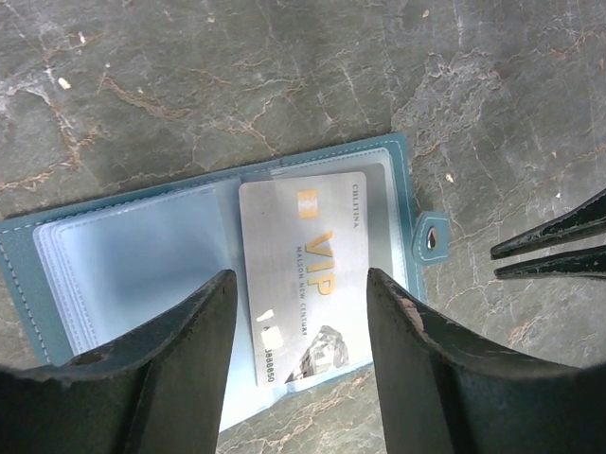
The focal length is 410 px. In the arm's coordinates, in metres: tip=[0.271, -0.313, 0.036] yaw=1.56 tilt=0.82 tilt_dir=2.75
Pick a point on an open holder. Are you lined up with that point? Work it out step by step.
Open holder: at (11, 253)
Going straight down, the gripper lands at: (286, 270)
Error right in the image ≈ -0.094 m
Error up in the image ≈ 0.012 m
Image right, in the arm's axes = (cos(yaw), sin(yaw)) = (cos(1.56), sin(1.56)) = (0.011, 1.000)
Image up, in the arm's axes = (-sin(yaw), cos(yaw)) = (-1.000, 0.011)
Move = error right · image right + error up · image up = -0.094 · (0.011, 1.000) + 0.012 · (-1.000, 0.011) = (-0.013, -0.094) m
Target = tip + move = (0.271, -0.313) + (-0.013, -0.094) = (0.258, -0.407) m
Distance to move = √((-0.013)² + (-0.094)²) = 0.095 m
Lined up (within 0.02 m)? 0.095 ≥ 0.02, so no
